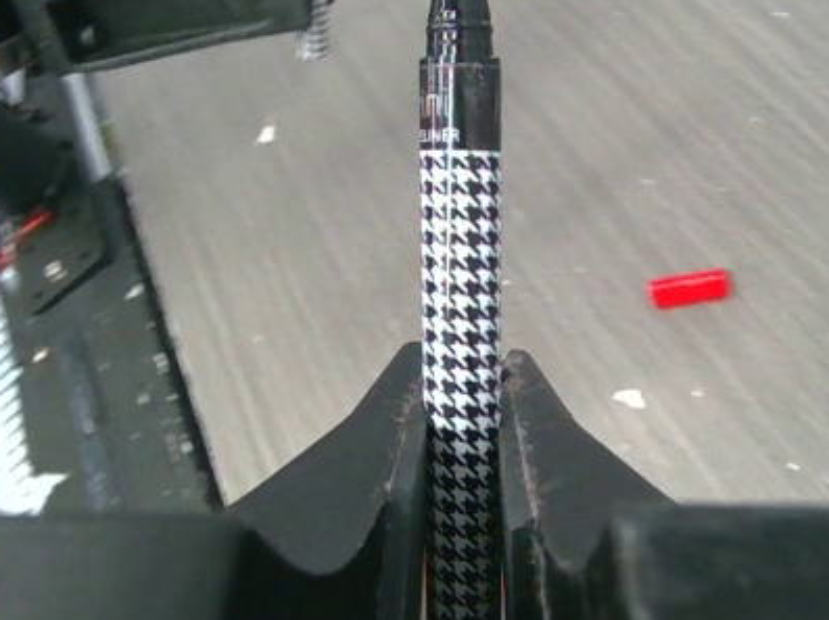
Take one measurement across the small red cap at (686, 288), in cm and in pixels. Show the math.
True size: about 3.0 cm
Endpoints: (652, 294), (729, 282)
Size in the image = sqrt((729 - 652)^2 + (294 - 282)^2) = 78 px
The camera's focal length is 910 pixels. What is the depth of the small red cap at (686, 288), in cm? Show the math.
Distance from the camera = focal length * true size / size in the image = 910 * 3.0 / 78 = 35.0 cm
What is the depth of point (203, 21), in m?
0.269
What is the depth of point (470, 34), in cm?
10.1
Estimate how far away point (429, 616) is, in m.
0.104
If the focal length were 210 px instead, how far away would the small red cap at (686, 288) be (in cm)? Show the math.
Distance from the camera = focal length * true size / size in the image = 210 * 3.0 / 78 = 8.1 cm
